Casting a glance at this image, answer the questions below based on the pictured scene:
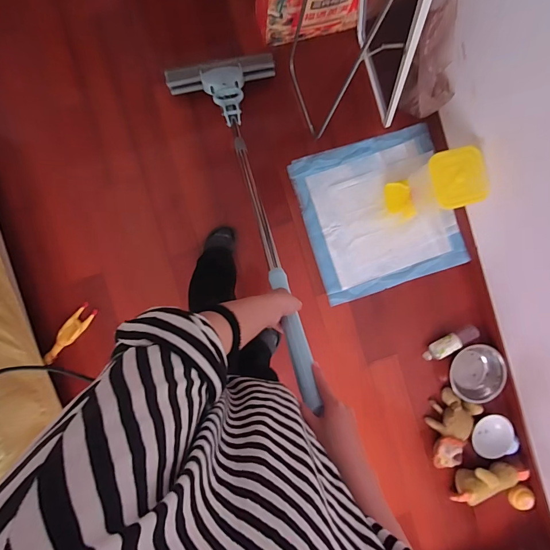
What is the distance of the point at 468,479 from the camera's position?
1.332 m

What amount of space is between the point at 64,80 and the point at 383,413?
1.769 metres

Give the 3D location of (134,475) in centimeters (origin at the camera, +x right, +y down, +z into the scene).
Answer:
(-6.4, 9.1, 16.0)

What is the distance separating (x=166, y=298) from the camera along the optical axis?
129.6 centimetres

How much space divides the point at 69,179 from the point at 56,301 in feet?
1.489

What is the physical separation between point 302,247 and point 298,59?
81.7 cm

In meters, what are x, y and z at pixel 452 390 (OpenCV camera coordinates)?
(0.677, 0.441, 1.342)

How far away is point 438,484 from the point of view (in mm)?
1378

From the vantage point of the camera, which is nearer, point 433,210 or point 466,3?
point 466,3

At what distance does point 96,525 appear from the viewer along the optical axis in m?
0.129

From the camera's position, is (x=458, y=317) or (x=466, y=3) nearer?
(x=466, y=3)

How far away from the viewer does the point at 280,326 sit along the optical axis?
0.618m

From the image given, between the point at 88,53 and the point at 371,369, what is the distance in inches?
63.83

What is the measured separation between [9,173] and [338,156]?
1.220 meters

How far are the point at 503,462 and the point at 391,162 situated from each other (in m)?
1.259

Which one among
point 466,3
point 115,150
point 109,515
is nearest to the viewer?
point 109,515

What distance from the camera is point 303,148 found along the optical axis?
1.379 meters

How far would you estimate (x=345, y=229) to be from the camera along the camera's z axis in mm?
1357

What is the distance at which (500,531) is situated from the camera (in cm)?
140.9

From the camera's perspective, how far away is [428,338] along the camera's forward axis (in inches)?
55.73

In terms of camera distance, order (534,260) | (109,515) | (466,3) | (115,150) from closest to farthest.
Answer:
1. (109,515)
2. (466,3)
3. (534,260)
4. (115,150)

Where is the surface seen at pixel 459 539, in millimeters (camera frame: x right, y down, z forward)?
(727, 1043, 1386)
